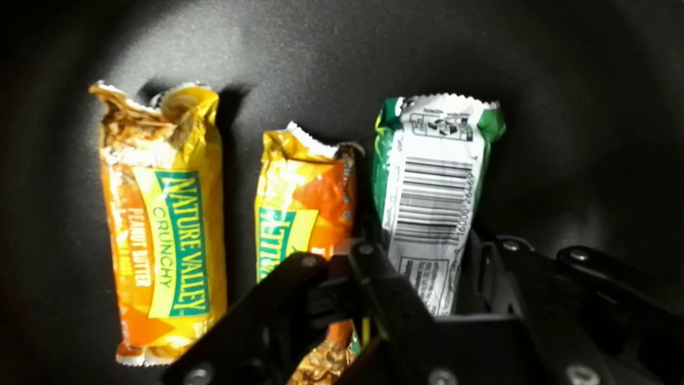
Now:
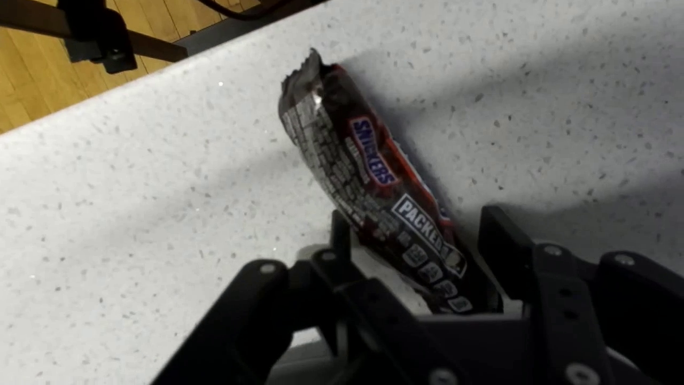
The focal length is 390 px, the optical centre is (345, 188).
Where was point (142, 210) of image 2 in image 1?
out of view
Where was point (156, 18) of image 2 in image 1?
out of view
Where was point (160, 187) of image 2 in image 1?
out of view
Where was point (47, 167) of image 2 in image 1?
out of view
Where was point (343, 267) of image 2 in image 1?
on the gripper
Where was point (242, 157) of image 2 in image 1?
out of view
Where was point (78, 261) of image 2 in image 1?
out of view
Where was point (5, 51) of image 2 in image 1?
out of view
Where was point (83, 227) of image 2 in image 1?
out of view
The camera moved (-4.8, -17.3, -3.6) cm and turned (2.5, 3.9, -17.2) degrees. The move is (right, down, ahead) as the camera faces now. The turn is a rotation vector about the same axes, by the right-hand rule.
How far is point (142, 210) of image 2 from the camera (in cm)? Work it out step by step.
Match in image 1: out of view, so can't triangulate
Depth: about 17.4 cm
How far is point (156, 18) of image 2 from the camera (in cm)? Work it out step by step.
Match in image 1: out of view, so can't triangulate
Depth: about 97.6 cm
